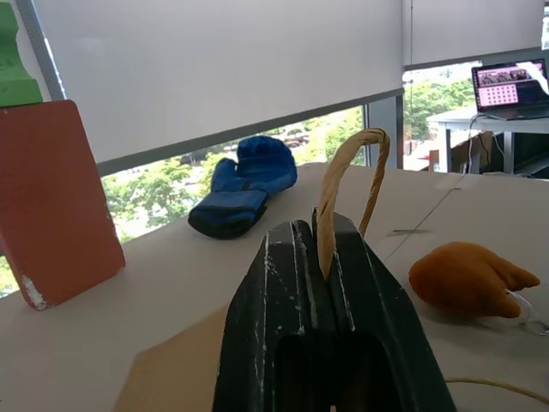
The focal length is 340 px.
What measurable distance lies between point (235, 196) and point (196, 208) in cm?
6.5

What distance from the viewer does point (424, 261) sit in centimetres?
31.3

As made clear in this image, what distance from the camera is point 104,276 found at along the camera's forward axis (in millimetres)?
456

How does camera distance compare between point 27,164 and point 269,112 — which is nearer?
point 27,164

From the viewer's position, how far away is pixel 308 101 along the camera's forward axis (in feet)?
3.640

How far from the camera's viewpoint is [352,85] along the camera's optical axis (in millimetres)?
1277

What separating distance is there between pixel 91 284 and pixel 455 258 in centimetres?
42.7

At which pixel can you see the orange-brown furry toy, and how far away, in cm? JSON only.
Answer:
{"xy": [467, 278], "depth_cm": 28.1}

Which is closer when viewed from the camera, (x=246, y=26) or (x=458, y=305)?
(x=458, y=305)

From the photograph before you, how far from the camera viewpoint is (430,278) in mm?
298

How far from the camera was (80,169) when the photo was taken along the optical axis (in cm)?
41.0

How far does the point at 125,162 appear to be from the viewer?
2.395 feet

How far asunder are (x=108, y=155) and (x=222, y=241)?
1.170ft

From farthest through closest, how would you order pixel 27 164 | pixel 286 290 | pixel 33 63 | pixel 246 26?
1. pixel 246 26
2. pixel 33 63
3. pixel 27 164
4. pixel 286 290

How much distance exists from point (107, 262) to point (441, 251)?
0.405 meters

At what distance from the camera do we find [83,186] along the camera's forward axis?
416mm

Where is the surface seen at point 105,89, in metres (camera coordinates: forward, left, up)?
(0.682, 0.340, 0.234)

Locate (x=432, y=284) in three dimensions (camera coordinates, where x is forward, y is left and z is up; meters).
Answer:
(0.295, -0.137, -0.068)
